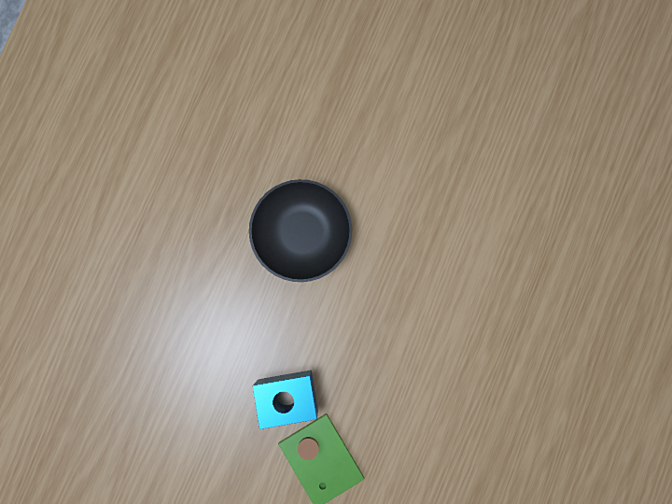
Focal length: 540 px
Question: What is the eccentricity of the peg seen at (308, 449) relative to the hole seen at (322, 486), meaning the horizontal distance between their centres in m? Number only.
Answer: 0.044

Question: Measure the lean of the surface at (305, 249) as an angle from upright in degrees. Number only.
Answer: 90

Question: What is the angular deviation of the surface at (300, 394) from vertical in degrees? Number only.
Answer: 90

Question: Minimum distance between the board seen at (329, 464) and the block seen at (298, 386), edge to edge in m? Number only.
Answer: 0.007

